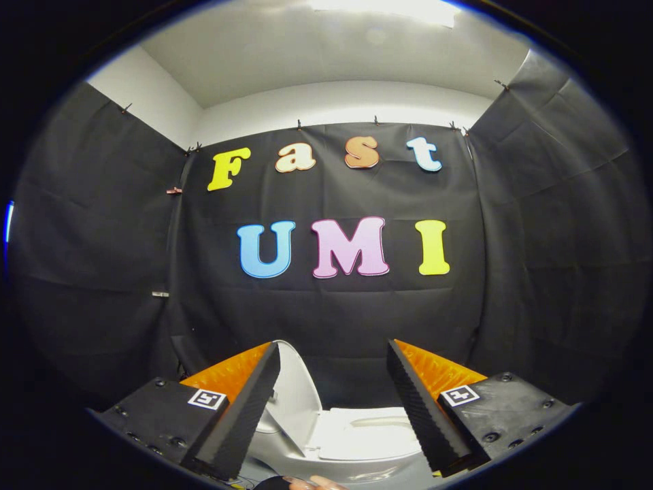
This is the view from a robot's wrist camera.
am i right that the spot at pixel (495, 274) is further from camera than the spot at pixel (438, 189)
Nope

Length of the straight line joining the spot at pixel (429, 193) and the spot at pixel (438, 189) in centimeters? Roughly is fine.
7 cm

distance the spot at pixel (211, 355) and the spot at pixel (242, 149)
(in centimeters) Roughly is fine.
144 cm

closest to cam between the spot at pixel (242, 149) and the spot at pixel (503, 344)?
The spot at pixel (503, 344)

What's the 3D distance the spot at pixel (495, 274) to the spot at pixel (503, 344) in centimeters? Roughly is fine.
43 cm

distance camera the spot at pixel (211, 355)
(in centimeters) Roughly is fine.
95 cm

